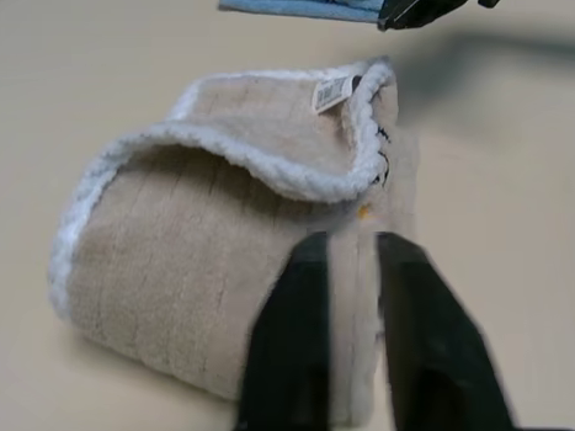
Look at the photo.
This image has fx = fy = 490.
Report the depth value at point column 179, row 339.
Approximately 16.3cm
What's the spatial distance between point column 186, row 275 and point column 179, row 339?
Approximately 2.1cm
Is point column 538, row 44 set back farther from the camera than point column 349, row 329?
Yes
